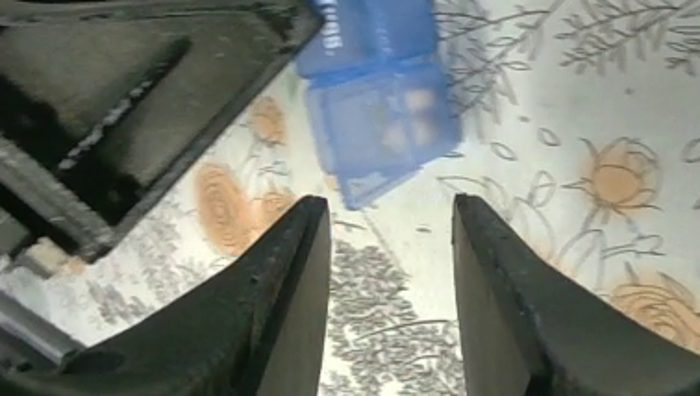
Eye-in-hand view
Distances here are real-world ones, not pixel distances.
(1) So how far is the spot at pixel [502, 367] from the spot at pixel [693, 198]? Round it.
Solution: About 4 inches.
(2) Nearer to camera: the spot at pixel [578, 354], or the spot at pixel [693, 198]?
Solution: The spot at pixel [578, 354].
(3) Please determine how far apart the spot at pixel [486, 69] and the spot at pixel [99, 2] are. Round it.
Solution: About 4 inches.
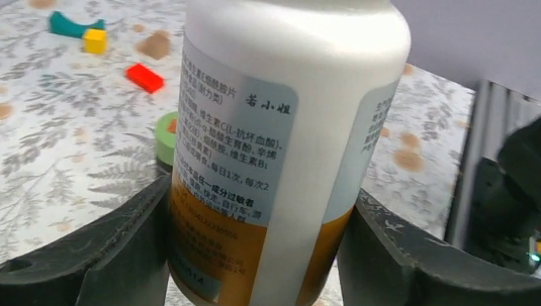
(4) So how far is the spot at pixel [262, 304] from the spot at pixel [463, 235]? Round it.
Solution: About 18 inches.
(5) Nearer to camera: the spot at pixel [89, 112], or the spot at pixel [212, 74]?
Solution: The spot at pixel [212, 74].
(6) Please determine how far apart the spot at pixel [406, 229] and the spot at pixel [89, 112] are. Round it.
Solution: About 20 inches.
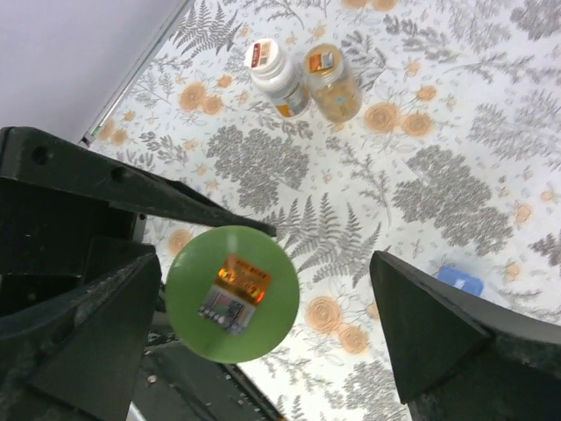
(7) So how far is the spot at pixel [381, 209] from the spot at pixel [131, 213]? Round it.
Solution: About 11 inches.
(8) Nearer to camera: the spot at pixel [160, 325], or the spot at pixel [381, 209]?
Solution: The spot at pixel [160, 325].
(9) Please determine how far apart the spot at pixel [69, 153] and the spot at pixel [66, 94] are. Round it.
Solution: About 23 inches.
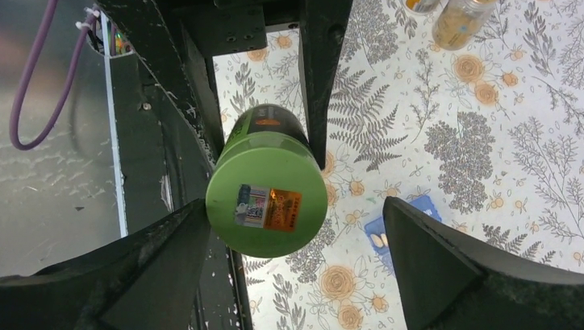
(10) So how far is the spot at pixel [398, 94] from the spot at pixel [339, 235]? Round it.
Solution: About 8 inches.
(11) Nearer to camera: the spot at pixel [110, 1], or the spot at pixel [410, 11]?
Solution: The spot at pixel [110, 1].
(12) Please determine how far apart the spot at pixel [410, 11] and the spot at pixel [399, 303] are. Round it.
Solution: About 15 inches.
